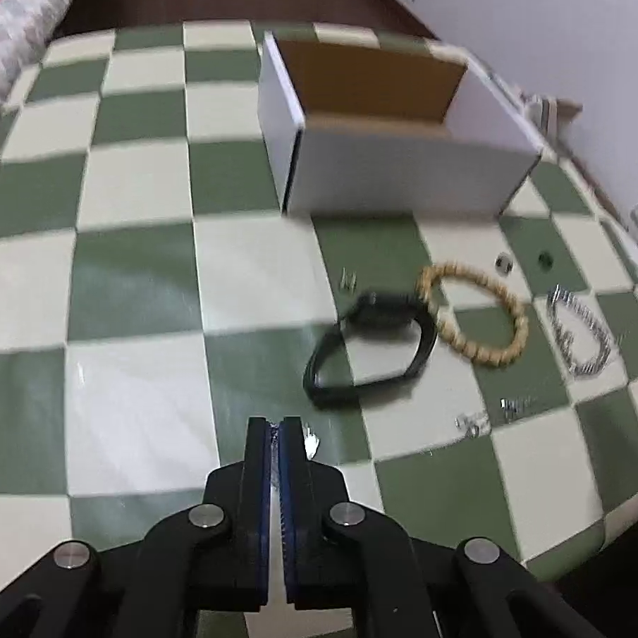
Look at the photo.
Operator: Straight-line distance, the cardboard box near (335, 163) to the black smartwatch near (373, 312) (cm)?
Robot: 9
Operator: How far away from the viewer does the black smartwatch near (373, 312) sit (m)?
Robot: 0.22
